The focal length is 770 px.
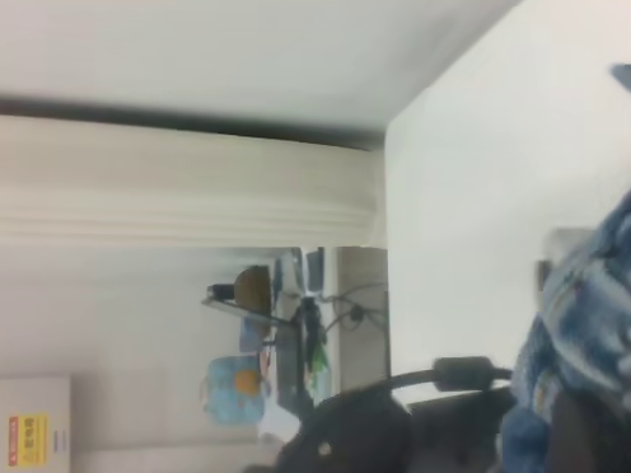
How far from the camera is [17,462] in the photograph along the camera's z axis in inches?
107.99

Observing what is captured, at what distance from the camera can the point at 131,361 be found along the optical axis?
2813 millimetres

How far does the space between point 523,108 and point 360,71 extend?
35.0cm

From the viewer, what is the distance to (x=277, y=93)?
99.0 centimetres

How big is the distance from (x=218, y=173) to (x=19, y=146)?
23.8 centimetres

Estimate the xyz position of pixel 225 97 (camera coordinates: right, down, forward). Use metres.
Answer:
(-0.115, -0.180, 1.002)

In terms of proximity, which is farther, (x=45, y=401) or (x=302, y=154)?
(x=45, y=401)

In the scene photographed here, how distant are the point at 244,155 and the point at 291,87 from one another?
4.65 inches

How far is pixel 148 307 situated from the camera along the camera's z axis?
2.81 meters

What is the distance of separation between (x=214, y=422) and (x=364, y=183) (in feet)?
6.53

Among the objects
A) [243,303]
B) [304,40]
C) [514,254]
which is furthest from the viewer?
[243,303]

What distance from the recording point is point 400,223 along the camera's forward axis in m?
0.90

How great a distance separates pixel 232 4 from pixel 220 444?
2.36 meters

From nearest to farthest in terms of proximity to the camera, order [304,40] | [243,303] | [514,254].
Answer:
[514,254] → [304,40] → [243,303]

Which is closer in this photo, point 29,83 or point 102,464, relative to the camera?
point 29,83

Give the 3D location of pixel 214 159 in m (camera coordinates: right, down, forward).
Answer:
(-0.132, -0.101, 1.013)

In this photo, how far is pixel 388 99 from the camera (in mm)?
1016

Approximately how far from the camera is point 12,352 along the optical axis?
273.1 cm

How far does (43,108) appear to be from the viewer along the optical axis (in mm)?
1035

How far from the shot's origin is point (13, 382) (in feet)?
8.97

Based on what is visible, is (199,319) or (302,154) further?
(199,319)

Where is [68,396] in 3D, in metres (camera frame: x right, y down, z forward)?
(-0.873, 0.565, 2.770)

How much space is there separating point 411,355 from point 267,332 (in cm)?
173.6
